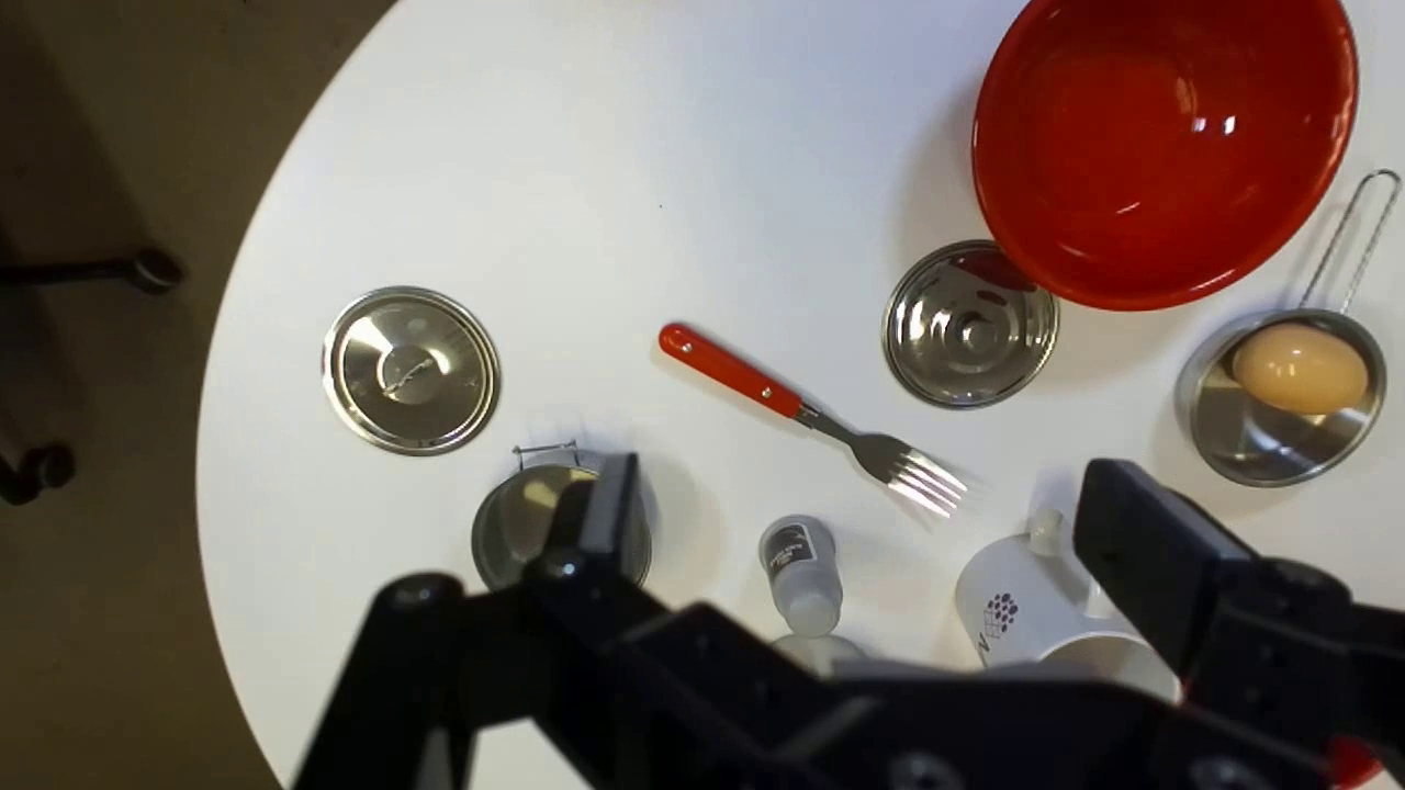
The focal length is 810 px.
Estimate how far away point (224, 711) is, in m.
1.58
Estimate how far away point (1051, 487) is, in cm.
47.3
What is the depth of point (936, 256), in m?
0.43
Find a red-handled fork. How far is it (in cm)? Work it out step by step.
Pixel: (807, 412)
Edge pixels: (665, 326), (959, 502)
Span in the image = sqrt((959 - 665)^2 + (502 - 326)^2) = 343 px
Real span: about 20.3 cm
Distance from the camera = focal length * real span / span in the image = 810 * 20.3 / 343 = 47.9 cm
